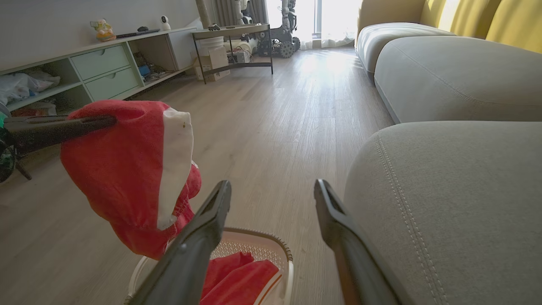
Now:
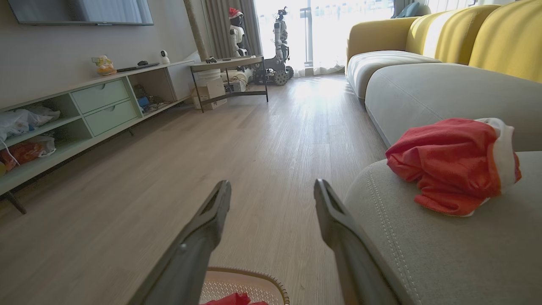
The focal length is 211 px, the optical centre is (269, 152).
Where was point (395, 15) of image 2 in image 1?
out of view
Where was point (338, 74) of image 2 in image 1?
[347, 47]
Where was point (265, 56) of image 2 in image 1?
[271, 26]
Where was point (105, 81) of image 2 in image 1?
[105, 46]
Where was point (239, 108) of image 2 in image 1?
[243, 80]
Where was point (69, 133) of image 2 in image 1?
[71, 100]
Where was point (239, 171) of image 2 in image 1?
[242, 142]
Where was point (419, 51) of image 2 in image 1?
[434, 24]
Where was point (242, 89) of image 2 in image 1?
[246, 60]
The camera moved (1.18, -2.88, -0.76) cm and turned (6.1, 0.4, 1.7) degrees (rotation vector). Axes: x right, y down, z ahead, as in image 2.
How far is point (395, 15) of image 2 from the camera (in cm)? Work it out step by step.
In image 1: out of view, so can't triangulate
Depth ≈ 295.2 cm
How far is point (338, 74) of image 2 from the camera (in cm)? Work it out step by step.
In image 1: (347, 47)
Lens distortion: small
Without the rotation = (347, 47) rotated by (-6.1, -0.4, -1.7) degrees = (339, 72)
Parallax in y = 72 − 74 = -2 px, too small to triangulate
Depth ≈ 337.5 cm
